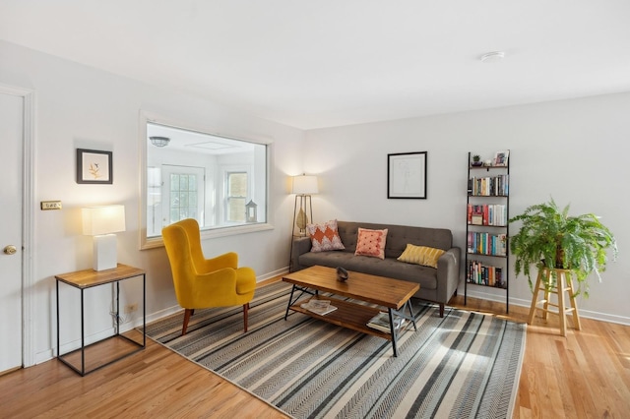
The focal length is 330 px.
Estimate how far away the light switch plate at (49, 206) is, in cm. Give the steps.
Edges: (40, 205), (61, 205)
Actual span ≈ 17.0 cm
Span in the image = 61 - 40 = 21 px
Distance from the camera = focal length * actual span / span in the image = 330 * 17.0 / 21 = 267.1 cm
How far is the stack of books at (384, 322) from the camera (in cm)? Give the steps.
Edges: (372, 317), (401, 328)
Actual span ≈ 27.6 cm
Span in the image = sqrt((401 - 372)^2 + (328 - 317)^2) = 31 px
Distance from the camera = focal length * actual span / span in the image = 330 * 27.6 / 31 = 293.8 cm
